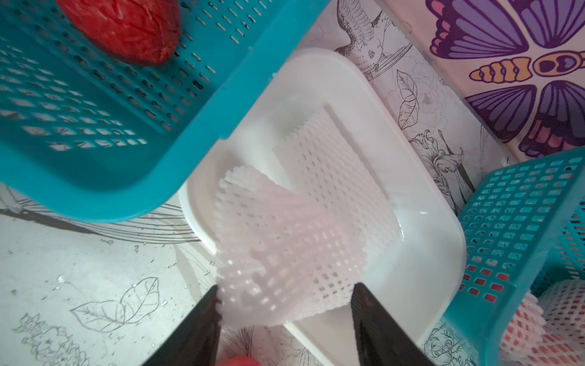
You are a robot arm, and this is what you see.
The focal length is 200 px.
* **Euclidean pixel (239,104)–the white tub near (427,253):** 22.7 centimeters
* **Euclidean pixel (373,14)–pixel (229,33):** 16.7 centimeters
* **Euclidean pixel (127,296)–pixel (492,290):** 30.5 centimeters
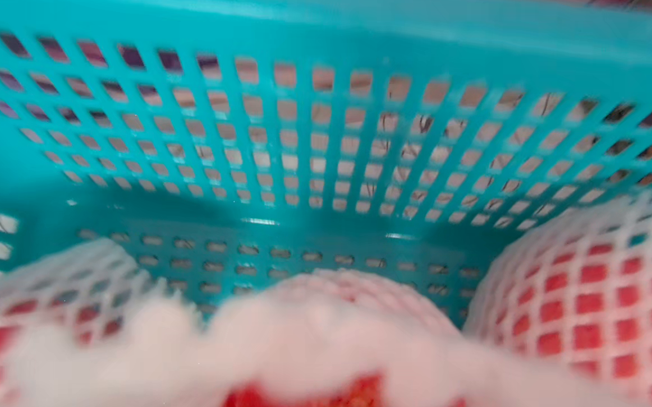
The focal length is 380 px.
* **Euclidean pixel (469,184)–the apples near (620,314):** 6.1 centimeters
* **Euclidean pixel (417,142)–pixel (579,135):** 4.8 centimeters
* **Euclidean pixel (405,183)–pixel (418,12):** 6.8 centimeters
